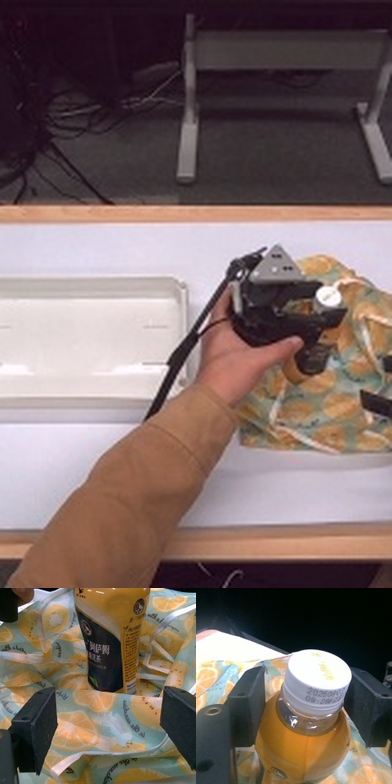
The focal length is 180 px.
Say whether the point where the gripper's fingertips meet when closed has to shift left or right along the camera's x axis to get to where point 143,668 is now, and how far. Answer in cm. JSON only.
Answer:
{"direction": "right", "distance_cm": 5.1}

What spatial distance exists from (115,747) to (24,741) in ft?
0.277

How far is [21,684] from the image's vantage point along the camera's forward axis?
20.3cm

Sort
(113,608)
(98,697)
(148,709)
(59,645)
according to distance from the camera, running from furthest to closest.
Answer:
(59,645), (98,697), (148,709), (113,608)

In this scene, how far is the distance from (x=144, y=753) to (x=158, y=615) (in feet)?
0.473

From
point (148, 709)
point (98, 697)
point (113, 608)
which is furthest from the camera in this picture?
point (98, 697)

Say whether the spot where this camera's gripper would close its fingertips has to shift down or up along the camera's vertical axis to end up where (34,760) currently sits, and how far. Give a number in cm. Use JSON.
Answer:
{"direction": "down", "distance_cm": 2.3}

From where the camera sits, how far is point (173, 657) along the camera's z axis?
0.214m

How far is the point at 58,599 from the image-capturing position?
0.735 ft

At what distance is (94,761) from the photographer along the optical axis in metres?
0.149

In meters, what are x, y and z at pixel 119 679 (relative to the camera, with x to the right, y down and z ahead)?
(0.020, -0.006, 0.168)

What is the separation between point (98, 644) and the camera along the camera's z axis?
14.5 cm

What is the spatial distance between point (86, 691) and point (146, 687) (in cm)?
7.9

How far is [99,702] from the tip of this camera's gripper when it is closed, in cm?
6.3

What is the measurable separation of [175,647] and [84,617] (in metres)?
0.126

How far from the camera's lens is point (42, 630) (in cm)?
20.3

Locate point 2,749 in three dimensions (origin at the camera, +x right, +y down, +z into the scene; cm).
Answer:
(-3.1, 2.1, 5.7)

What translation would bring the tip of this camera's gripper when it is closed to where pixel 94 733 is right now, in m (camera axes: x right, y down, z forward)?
(-0.009, 0.031, 0.026)

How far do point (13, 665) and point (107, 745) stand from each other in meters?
0.132

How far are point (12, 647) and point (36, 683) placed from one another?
0.050 metres

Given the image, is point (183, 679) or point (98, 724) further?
point (183, 679)

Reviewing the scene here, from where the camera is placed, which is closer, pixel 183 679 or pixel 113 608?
pixel 113 608

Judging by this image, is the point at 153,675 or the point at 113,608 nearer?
the point at 113,608

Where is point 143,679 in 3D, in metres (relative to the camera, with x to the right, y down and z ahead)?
(0.058, -0.008, 0.228)

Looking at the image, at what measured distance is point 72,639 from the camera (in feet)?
0.708

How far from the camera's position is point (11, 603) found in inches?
7.17

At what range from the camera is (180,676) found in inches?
7.45
